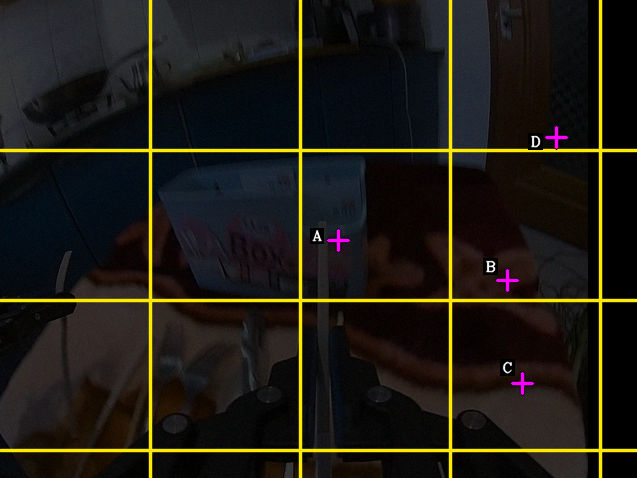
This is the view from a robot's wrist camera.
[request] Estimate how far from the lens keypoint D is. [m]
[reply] 0.869 meters.
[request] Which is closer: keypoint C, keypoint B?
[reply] Keypoint C.
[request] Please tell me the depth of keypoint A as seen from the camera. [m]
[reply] 0.237 meters.
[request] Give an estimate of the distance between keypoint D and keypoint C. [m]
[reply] 1.275 meters.
